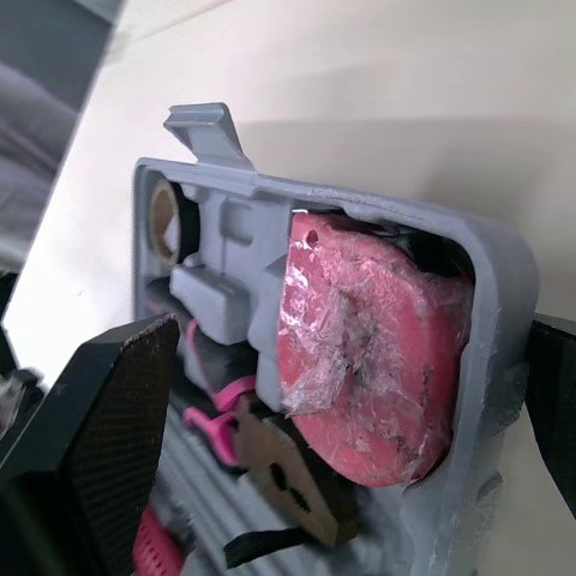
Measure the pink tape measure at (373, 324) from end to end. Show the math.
True size ≈ 5.4 cm
Edges: (350, 478), (387, 232)
Size in pixels = √((387 - 350)² + (478 - 232)²) = 249 px
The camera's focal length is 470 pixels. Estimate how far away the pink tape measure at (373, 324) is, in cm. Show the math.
Depth = focal length × true size / size in pixels = 470 × 5.4 / 249 = 10.2 cm
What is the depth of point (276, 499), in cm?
14.8
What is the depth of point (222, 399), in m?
0.17
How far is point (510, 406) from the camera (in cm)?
8.8
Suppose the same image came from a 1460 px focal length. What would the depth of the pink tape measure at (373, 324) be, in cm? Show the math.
Depth = focal length × true size / size in pixels = 1460 × 5.4 / 249 = 31.7 cm
